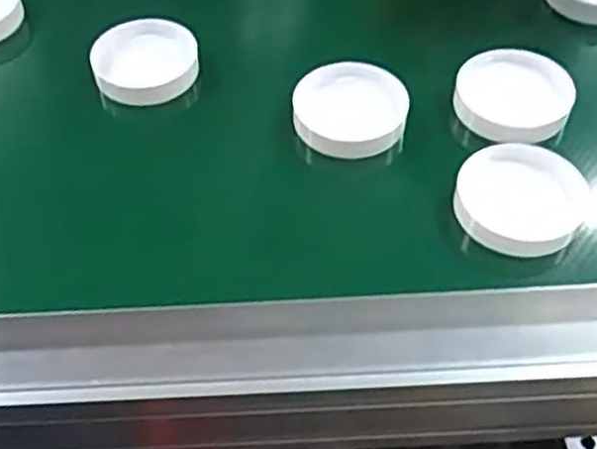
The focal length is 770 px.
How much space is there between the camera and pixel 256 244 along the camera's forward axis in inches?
35.15

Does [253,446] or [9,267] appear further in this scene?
[9,267]

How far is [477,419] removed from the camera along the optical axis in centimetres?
45.1

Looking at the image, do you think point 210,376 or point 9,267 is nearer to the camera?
point 210,376

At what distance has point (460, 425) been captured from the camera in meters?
0.46

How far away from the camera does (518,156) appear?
19.94 inches

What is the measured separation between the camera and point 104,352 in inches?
16.58

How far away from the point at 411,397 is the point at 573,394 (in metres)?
0.09

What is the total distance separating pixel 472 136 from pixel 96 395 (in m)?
0.32

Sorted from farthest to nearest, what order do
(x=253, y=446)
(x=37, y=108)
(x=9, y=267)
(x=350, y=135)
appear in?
(x=9, y=267) > (x=37, y=108) > (x=350, y=135) > (x=253, y=446)

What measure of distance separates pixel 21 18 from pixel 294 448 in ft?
1.32

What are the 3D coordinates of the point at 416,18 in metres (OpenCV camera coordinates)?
(0.123, -0.215, 0.825)

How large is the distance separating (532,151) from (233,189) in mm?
445

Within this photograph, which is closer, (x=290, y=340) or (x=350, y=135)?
(x=290, y=340)

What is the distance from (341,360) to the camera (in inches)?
16.42

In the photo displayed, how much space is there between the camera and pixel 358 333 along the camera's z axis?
0.43m

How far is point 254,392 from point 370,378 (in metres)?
0.06

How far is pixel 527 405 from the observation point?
43.8 centimetres

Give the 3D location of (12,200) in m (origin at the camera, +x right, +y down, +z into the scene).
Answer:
(-0.281, -0.024, 0.740)

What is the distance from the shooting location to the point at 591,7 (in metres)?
0.61

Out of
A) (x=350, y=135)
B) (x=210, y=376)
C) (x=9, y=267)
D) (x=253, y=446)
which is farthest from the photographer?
(x=9, y=267)

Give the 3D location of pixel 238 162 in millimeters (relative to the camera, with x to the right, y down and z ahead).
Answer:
(-68, -69, 857)

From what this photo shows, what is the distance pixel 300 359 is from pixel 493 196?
169mm
